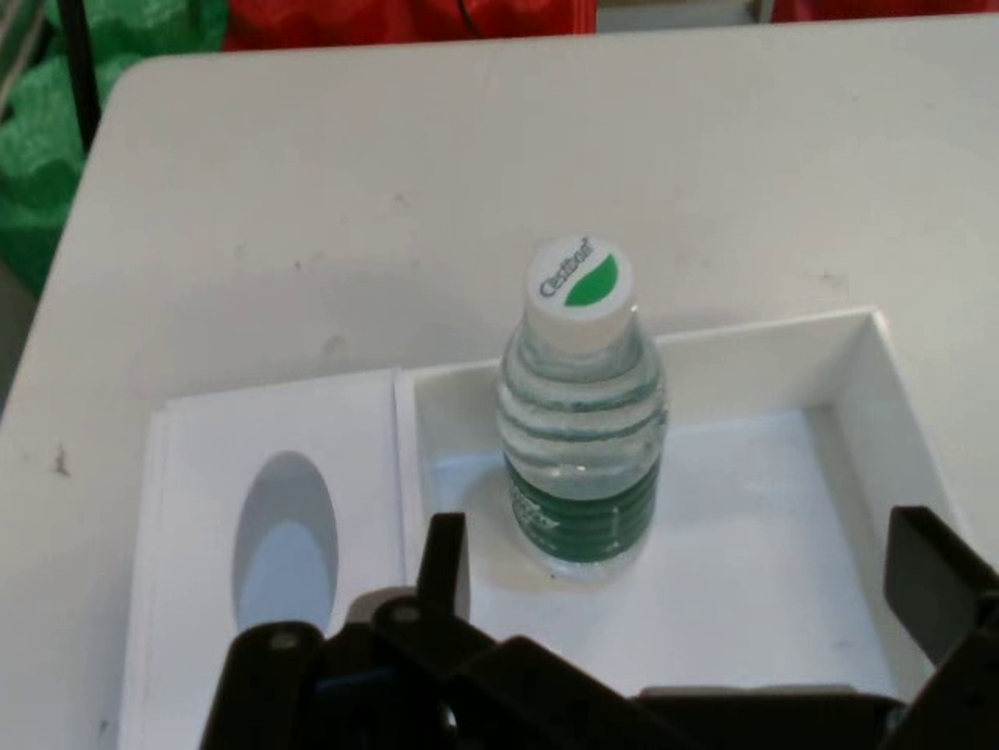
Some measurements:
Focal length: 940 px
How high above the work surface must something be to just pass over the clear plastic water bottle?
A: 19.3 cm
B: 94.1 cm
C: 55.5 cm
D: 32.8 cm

A: 19.3 cm

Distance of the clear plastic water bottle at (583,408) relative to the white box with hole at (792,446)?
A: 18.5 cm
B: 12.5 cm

A: 18.5 cm

